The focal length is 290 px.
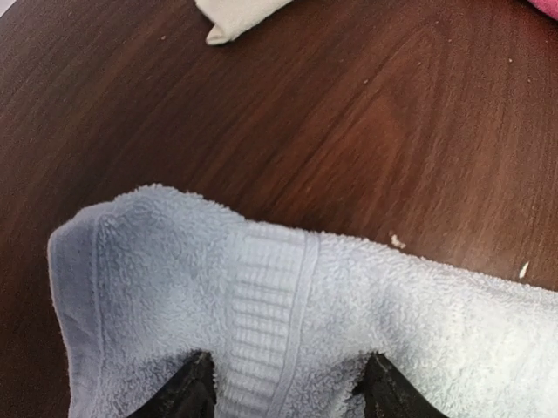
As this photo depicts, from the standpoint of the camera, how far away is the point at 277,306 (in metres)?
0.09

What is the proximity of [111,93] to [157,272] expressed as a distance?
0.334 feet

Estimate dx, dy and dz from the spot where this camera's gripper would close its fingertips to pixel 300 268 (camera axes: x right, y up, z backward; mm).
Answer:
(3, 37, 0)

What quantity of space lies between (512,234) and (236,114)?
138mm

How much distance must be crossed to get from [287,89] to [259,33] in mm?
43

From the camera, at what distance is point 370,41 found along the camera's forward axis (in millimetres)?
132

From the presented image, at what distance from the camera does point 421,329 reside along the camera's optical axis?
0.09 m

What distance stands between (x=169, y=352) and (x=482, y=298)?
117mm

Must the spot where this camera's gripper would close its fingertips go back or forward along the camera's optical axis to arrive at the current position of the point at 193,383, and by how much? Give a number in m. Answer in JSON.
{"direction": "back", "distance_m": 0.019}

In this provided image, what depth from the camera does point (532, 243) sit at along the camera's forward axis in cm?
10.7

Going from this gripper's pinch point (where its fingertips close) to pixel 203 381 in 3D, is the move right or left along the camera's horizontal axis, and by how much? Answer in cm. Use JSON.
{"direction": "left", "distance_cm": 2.7}

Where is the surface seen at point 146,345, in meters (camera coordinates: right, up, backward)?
(-0.050, -0.046, -0.090)

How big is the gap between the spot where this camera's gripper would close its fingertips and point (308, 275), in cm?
3.5

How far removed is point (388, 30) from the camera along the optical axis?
0.442 ft

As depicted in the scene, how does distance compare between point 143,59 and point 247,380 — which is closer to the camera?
point 247,380

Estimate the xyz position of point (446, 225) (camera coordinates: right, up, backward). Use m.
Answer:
(0.067, -0.003, -0.110)

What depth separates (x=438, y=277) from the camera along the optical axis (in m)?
0.10

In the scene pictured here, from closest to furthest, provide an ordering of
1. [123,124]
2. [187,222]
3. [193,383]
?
[193,383] < [187,222] < [123,124]

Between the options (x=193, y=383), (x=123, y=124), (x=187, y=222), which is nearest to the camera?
(x=193, y=383)

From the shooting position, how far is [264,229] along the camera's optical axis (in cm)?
9.9

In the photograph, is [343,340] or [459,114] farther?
[459,114]

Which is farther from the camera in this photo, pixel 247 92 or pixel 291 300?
pixel 247 92

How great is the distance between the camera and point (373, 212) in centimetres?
11.1

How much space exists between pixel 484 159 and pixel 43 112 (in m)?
0.24

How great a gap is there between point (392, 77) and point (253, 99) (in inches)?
2.71

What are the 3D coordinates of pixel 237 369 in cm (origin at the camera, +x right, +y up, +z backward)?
(-1.7, -5.2, -9.0)

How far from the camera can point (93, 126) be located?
122 mm
